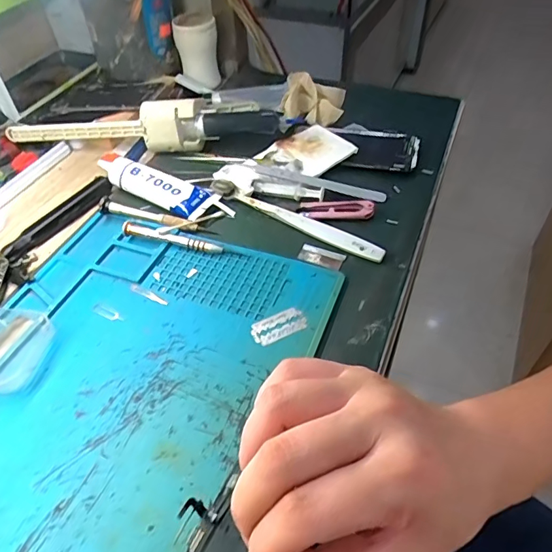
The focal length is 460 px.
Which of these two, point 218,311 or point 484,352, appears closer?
point 218,311

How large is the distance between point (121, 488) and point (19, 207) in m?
0.326

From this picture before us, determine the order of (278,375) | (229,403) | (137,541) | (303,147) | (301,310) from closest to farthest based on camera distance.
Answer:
1. (278,375)
2. (137,541)
3. (229,403)
4. (301,310)
5. (303,147)

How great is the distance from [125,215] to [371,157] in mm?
255

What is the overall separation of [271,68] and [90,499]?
0.572 m

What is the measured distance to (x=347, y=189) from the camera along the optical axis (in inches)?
17.55

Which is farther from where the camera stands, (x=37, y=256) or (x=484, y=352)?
(x=484, y=352)

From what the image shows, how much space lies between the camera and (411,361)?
1.437 m

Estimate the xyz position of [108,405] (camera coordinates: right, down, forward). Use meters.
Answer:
(-0.114, 0.088, 0.315)

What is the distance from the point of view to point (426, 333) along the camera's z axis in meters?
1.431

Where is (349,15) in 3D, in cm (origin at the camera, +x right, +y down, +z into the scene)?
(18.8, -66.8, 119.1)

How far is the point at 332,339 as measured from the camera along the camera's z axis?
0.344 meters

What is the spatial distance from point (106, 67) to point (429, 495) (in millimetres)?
622

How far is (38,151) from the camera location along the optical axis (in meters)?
0.540

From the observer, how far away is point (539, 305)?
108.9 cm

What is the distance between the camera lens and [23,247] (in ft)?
1.380

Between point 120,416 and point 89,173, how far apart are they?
0.302 metres

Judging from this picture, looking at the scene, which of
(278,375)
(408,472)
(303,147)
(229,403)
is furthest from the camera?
(303,147)

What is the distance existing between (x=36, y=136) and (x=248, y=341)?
0.368 m

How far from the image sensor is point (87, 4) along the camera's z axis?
0.564 m

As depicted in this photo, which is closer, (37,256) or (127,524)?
(127,524)

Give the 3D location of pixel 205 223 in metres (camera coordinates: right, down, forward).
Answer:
(-0.065, -0.049, 0.432)

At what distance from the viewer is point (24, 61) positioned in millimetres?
676
